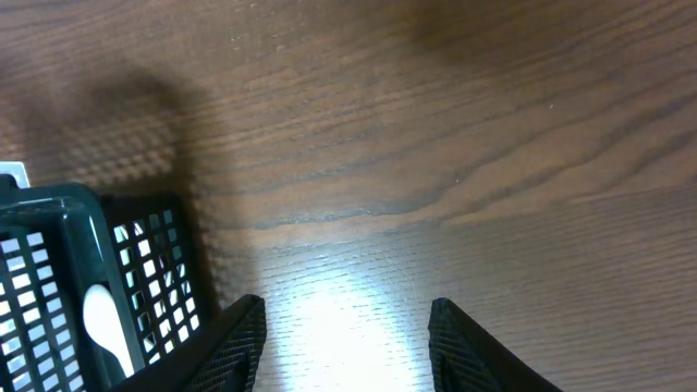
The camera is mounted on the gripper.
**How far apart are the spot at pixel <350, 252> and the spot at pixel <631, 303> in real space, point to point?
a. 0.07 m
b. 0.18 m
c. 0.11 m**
b

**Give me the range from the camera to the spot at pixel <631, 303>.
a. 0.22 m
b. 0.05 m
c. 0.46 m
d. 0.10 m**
a

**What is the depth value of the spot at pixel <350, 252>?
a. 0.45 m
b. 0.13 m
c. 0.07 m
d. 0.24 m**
d

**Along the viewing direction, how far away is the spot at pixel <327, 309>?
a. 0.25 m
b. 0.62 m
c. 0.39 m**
a

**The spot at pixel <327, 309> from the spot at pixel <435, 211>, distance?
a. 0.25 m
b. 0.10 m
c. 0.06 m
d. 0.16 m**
b

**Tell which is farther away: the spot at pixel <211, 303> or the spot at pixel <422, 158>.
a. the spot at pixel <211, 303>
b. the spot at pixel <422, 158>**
a

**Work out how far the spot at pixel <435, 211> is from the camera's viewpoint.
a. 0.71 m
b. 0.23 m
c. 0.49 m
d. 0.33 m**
b

